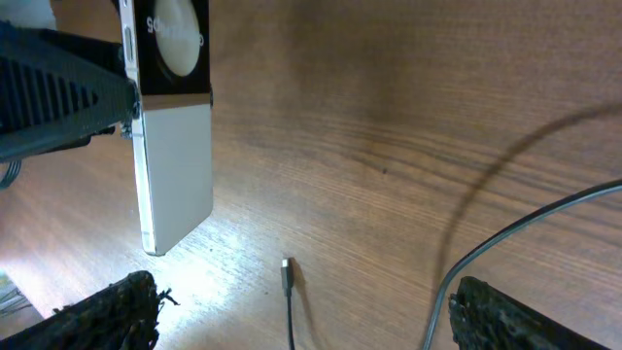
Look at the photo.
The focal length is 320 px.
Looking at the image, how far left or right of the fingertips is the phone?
2.8in to the left

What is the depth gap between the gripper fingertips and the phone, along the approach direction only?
Approximately 3.9in

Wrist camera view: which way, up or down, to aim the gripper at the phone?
Up

